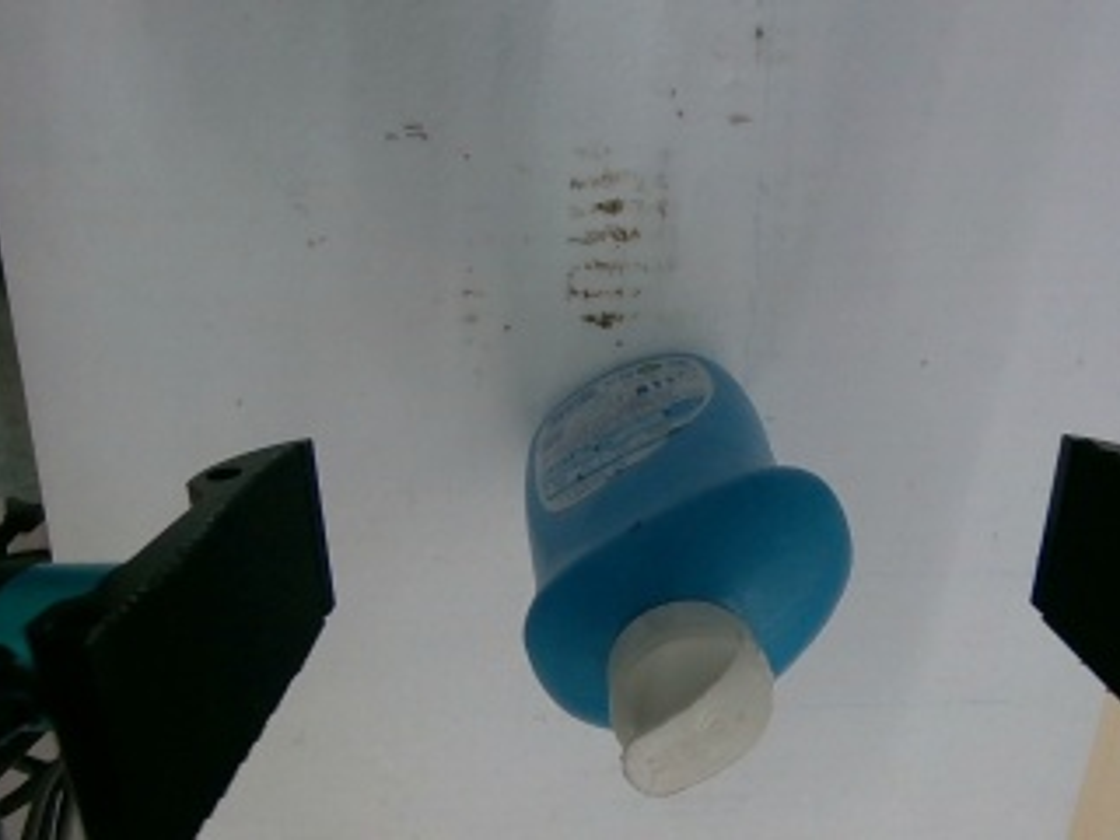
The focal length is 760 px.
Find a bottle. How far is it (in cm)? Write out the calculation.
Pixel: (687, 533)
Edges: (542, 680), (776, 464)
Size in pixels = sqrt((776 - 542)^2 + (680 - 464)^2) = 318 px
Physical size: about 7.5 cm
Distance = focal length * physical size / size in pixels = 760 * 7.5 / 318 = 17.9 cm
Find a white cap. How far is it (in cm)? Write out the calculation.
Pixel: (687, 663)
Edges: (691, 603), (691, 785)
Size in pixels = 785 - 603 = 182 px
Physical size: about 3.4 cm
Distance = focal length * physical size / size in pixels = 760 * 3.4 / 182 = 14.2 cm
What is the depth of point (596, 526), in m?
0.190
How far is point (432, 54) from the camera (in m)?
0.286
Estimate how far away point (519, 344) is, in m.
0.318
